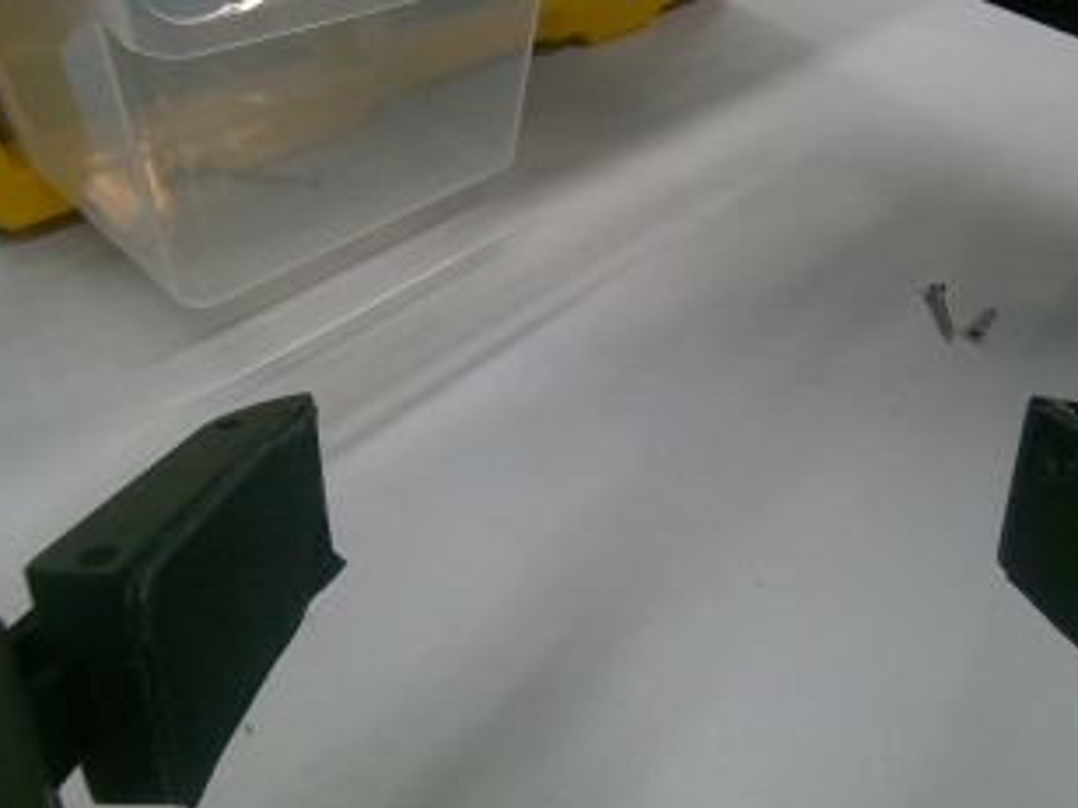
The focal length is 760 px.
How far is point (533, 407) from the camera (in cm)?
21.1
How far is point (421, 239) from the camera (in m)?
0.25
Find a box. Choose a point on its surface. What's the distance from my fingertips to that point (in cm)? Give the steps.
Where the fingertips would meet: at (653, 463), depth ≈ 11.2 cm
Box: at (246, 131), depth ≈ 16.6 cm
Forward = object depth - fingertip depth = 16.6 - 11.2 = 5.4 cm
Right of the fingertips ≈ -8.4 cm
Down from the fingertips ≈ -7.0 cm
Straight-line distance = √(forward² + right² + down²) = √(5.4² + (-8.4)² + (-7.0)²) = 12.2 cm
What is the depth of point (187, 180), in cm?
16.2
